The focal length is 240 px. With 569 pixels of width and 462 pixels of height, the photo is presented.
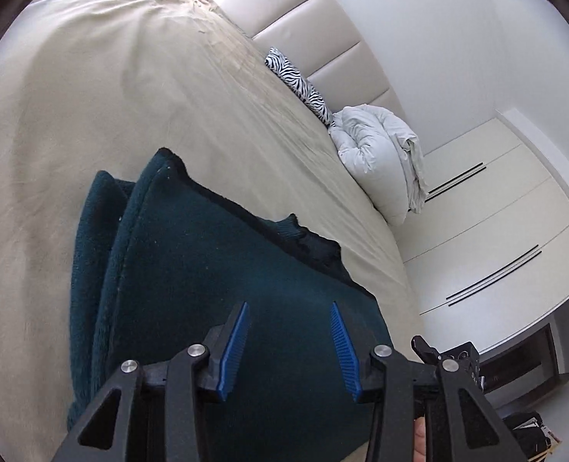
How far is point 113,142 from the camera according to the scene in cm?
13.8

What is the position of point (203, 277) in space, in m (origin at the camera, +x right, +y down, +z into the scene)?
(-0.056, 0.032, 0.154)

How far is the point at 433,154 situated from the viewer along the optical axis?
210.3 cm

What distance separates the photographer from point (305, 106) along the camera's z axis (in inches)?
47.52

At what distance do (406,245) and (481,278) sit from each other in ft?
2.607

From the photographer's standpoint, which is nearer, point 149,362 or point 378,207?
point 149,362

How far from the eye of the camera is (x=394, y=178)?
3.629ft

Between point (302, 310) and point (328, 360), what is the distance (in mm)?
65

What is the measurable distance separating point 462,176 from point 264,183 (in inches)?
93.35

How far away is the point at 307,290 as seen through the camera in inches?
10.61

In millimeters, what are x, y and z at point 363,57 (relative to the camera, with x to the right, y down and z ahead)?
(541, -1230, 1250)

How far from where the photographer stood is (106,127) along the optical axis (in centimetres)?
13.5

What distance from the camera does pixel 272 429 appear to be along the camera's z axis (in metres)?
0.126

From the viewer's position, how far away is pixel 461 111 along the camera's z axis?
1.671 metres

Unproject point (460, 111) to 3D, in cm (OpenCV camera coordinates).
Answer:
(179.0, -126.3, 168.3)

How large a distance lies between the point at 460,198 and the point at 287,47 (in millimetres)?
1934

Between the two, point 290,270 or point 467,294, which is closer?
point 290,270

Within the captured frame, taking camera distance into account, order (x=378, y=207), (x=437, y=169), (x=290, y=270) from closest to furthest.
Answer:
(x=290, y=270) → (x=378, y=207) → (x=437, y=169)

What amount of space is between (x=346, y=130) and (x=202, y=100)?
114.6cm

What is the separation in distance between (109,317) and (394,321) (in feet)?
2.181

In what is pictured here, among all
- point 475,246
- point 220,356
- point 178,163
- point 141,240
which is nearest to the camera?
point 220,356

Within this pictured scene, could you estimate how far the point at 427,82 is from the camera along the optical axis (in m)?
1.464
